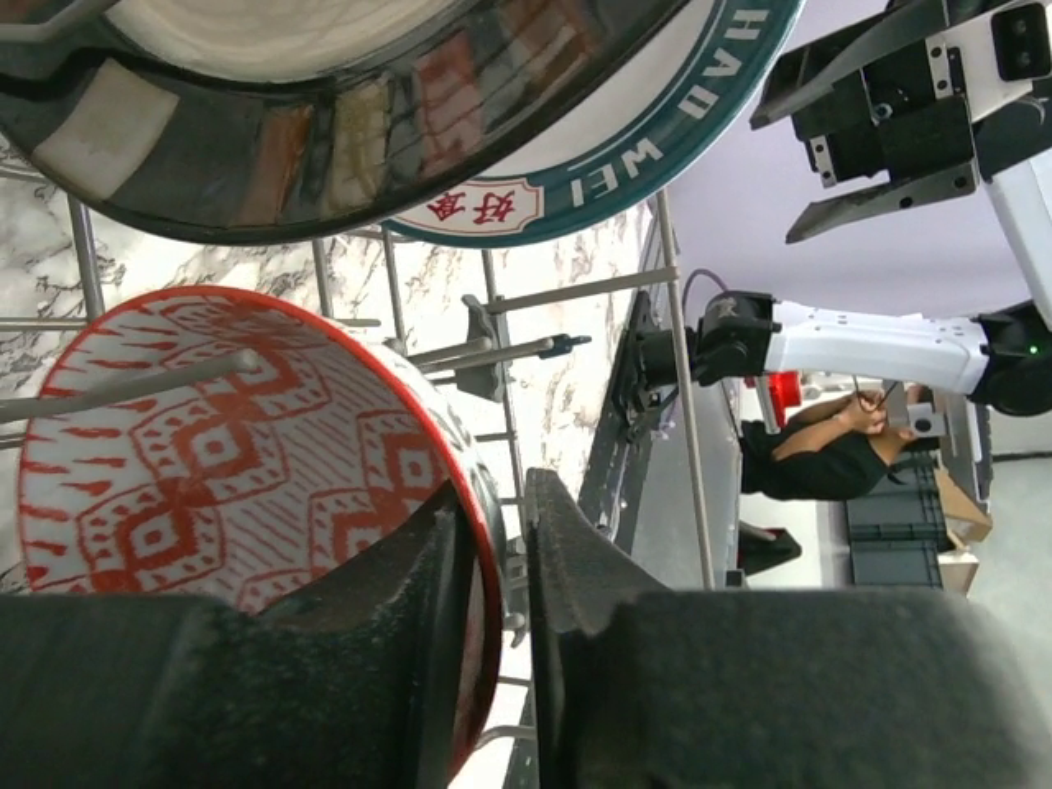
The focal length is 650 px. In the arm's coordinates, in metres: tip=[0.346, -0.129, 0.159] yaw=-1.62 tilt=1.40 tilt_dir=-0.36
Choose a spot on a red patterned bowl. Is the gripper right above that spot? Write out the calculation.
Red patterned bowl: at (235, 485)
Where the gripper would land: (371, 499)
Error right in the image ≈ -0.016 m
Error up in the image ≈ 0.004 m
Image right, in the arm's axes = (cos(yaw), sin(yaw)) = (cos(-1.62), sin(-1.62)) = (-0.049, -0.999)
Image up, in the arm's axes = (-sin(yaw), cos(yaw)) = (0.999, -0.049)
Move = error right × image right + error up × image up = -0.016 × (-0.049, -0.999) + 0.004 × (0.999, -0.049) = (0.005, 0.016) m
Goal = tip + move = (0.346, -0.129) + (0.005, 0.016) = (0.351, -0.113) m
Length of the move = √(0.005² + 0.016²) = 0.017 m
Lined up (within 0.02 m)? 0.017 < 0.02, so yes
